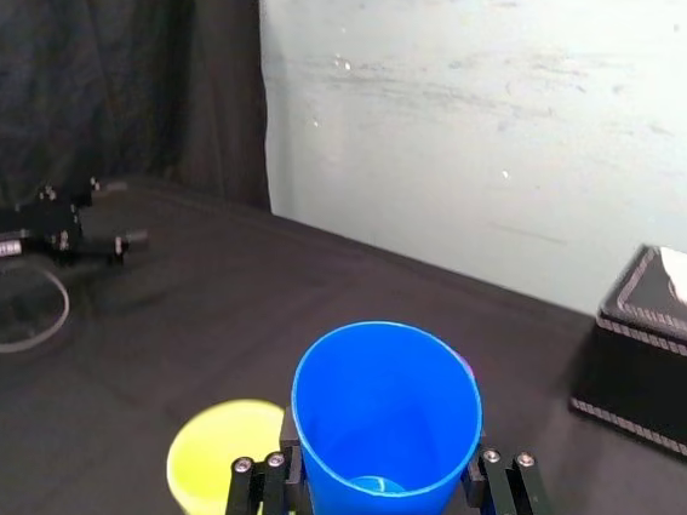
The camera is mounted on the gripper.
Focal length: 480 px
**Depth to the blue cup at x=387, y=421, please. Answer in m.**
I'd estimate 0.184 metres.

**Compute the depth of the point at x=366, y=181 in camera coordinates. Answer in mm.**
About 926 millimetres.

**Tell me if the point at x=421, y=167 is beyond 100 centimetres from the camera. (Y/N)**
N

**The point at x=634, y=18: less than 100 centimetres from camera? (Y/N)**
Y

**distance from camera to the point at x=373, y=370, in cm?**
I'd say 17.6 centimetres.

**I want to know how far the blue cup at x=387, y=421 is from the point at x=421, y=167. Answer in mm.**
698 millimetres or so.

